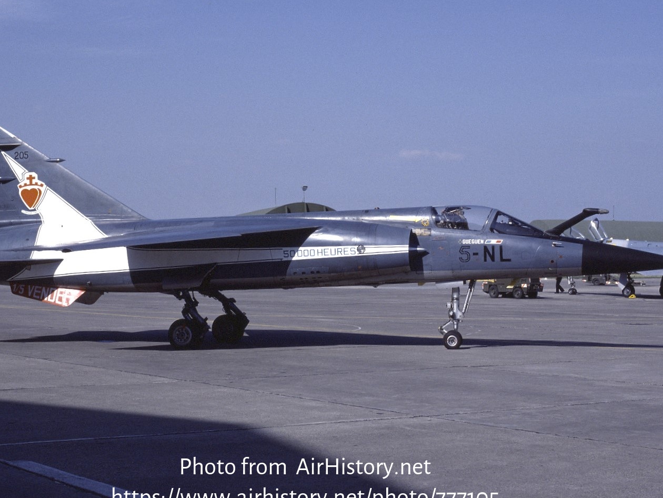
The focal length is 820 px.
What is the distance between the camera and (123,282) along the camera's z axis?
17206 millimetres

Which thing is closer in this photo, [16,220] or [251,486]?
[251,486]

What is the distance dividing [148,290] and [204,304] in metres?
16.3

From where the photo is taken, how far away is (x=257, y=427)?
8.39 m

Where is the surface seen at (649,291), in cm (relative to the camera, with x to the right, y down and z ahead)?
(1823, 241, 4783)

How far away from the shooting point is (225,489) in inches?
239

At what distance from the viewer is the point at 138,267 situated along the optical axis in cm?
1710

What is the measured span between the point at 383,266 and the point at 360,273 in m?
0.48

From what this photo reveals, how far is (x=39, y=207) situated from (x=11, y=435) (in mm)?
11295

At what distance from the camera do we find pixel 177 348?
661 inches

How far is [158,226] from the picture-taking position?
17.8 m

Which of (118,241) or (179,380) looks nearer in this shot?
(179,380)

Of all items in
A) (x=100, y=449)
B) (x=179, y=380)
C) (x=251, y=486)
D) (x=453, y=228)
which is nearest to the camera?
(x=251, y=486)

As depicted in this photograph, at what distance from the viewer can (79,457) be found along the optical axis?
275 inches

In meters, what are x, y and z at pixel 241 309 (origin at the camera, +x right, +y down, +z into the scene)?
(-3.43, 2.31, 31.34)

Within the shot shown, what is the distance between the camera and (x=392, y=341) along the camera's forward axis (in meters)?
18.2

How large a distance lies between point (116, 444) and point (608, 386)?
702cm

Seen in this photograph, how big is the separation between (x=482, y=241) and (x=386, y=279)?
202 centimetres

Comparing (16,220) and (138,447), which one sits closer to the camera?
(138,447)

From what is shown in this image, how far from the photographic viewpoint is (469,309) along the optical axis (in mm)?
31525

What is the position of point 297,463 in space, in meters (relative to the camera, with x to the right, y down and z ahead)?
(-0.29, 1.77, 6.84)

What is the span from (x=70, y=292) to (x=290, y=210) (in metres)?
5.63

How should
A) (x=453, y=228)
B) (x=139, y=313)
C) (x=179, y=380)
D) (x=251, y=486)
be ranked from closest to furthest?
(x=251, y=486)
(x=179, y=380)
(x=453, y=228)
(x=139, y=313)
